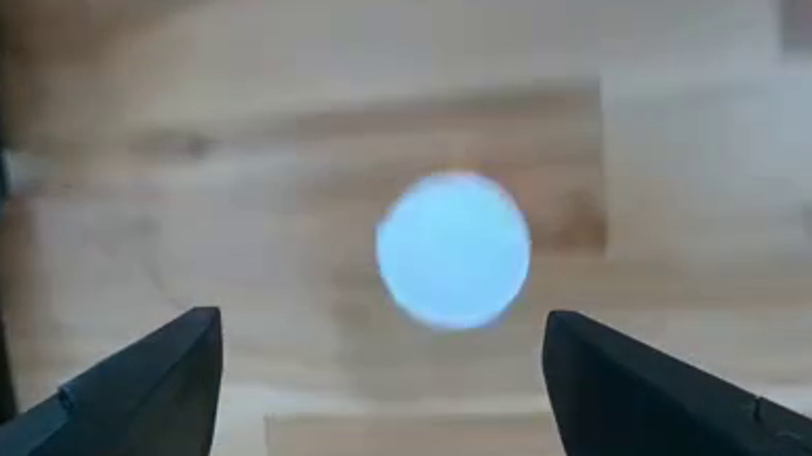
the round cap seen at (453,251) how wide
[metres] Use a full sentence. The width of the round cap seen at (453,251) is 0.027 metres.
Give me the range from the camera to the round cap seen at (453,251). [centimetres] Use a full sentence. The round cap seen at (453,251) lies at roughly 12.0 centimetres from the camera.
